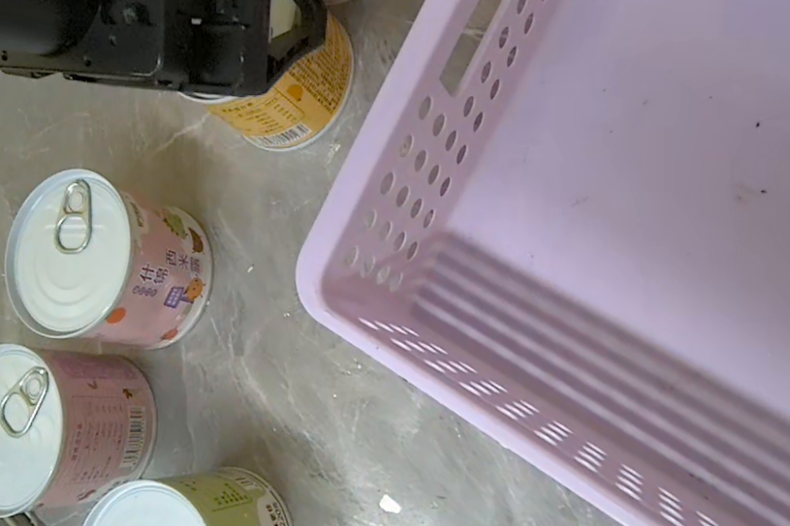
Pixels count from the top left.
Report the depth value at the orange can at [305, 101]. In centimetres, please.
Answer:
31.0 centimetres, roughly.
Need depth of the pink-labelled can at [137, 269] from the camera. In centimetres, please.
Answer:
Roughly 29.7 centimetres from the viewpoint.
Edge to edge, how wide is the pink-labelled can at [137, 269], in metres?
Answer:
Best guess: 0.066 metres.
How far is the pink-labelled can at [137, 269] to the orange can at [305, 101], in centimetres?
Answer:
Looks like 10.7 centimetres.
